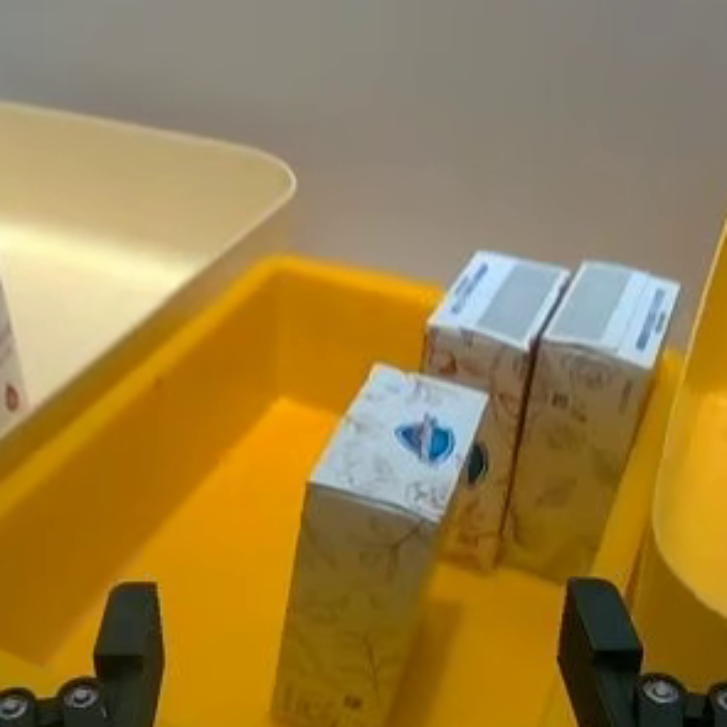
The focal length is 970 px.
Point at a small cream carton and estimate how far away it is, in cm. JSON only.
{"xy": [385, 479], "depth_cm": 24.6}
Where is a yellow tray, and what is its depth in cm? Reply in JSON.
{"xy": [171, 486], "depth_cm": 37.4}
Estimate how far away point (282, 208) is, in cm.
45.0
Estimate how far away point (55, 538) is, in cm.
30.8
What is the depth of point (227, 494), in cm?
39.6
